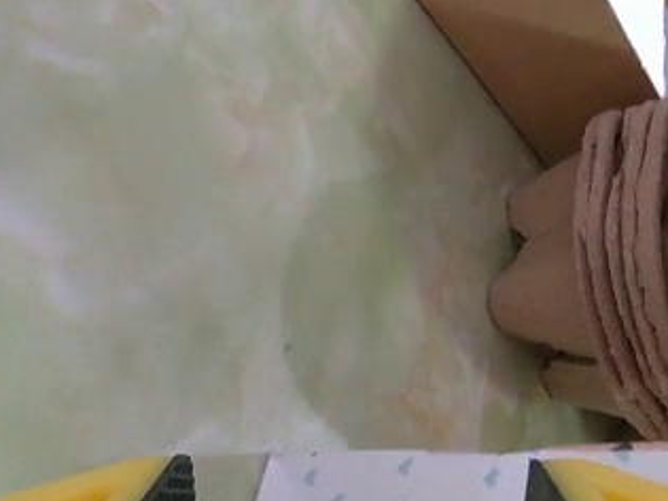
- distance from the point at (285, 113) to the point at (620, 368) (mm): 122
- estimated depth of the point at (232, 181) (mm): 192
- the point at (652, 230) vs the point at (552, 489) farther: point at (652, 230)
